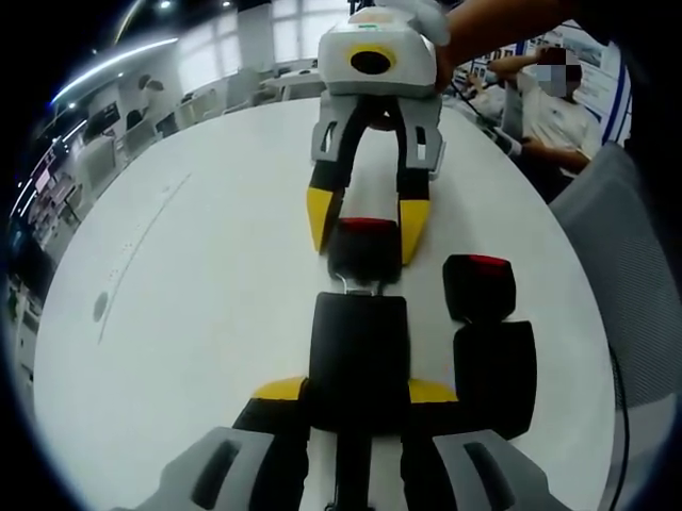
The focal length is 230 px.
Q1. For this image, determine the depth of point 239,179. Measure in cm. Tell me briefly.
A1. Close to 25.9 cm.

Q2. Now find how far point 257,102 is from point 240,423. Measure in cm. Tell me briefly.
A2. Estimated: 318.0 cm.

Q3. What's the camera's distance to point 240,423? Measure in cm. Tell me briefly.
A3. 6.4 cm from the camera.

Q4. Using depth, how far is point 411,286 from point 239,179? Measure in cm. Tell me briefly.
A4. 25.7 cm or so.

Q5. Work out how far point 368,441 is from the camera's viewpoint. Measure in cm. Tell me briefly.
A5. Roughly 10.0 cm from the viewpoint.

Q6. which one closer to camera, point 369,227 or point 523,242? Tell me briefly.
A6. point 369,227

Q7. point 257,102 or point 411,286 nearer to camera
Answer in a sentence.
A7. The closer one is point 411,286.

